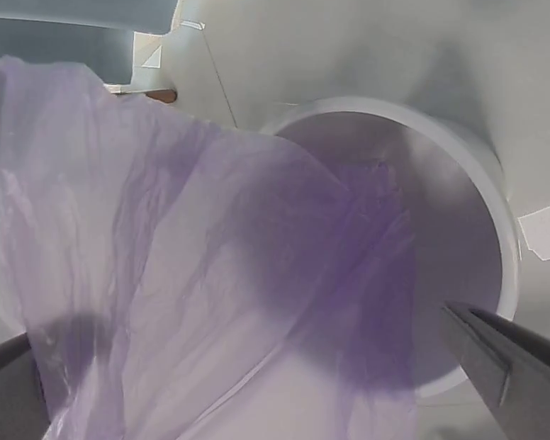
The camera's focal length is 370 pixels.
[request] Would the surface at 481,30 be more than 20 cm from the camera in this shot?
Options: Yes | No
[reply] Yes
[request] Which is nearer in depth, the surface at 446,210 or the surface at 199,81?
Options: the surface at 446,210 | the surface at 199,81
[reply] the surface at 446,210
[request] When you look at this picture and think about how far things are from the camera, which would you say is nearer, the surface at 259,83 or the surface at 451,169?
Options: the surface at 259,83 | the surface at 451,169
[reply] the surface at 451,169
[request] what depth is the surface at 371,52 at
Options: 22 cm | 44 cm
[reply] 44 cm
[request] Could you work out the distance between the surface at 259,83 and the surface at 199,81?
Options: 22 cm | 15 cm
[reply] 15 cm
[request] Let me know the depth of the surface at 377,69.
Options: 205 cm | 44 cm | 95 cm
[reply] 44 cm
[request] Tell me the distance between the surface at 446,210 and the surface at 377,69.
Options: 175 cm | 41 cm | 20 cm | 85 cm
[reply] 20 cm
